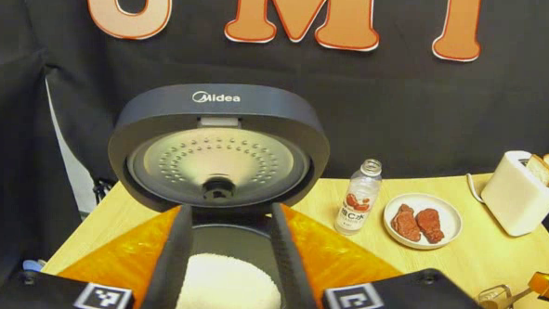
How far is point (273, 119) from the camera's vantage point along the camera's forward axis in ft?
0.761

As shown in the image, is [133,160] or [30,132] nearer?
[133,160]

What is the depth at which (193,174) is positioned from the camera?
35.4 centimetres

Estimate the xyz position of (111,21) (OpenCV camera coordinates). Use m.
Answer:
(-0.445, -0.401, 0.647)

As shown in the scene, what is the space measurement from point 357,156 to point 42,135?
102.5cm

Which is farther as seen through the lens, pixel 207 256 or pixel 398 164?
pixel 398 164

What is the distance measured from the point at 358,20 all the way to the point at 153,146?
0.530 meters

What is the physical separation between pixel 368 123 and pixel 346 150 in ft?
0.345

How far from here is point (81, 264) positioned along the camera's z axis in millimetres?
90

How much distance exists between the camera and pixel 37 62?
2.255 feet

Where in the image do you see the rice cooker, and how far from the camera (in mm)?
(219, 151), 303 mm

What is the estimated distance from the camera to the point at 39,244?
0.851m

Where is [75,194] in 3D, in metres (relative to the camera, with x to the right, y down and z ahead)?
(-0.872, 0.256, 1.124)

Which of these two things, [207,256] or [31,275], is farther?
[207,256]

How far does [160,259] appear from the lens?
0.341 feet

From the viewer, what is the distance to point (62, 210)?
1.000 metres

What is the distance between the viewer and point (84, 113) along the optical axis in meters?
0.882

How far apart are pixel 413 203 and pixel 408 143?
18.7 cm
